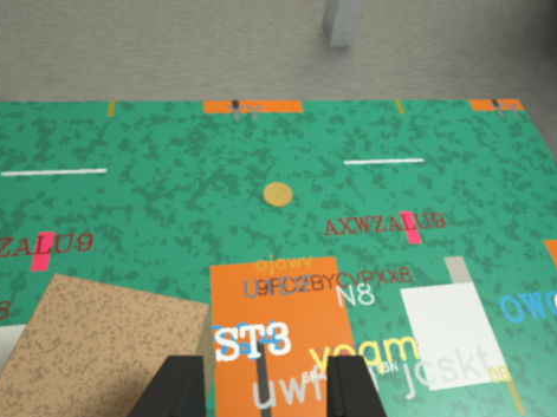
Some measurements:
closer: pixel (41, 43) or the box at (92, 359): box at (92, 359)
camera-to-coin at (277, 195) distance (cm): 31.2
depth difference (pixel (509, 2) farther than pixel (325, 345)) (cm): 176.6
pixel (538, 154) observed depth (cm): 36.7
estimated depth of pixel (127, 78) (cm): 145.3
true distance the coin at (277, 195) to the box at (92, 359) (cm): 18.8
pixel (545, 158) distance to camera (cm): 36.4
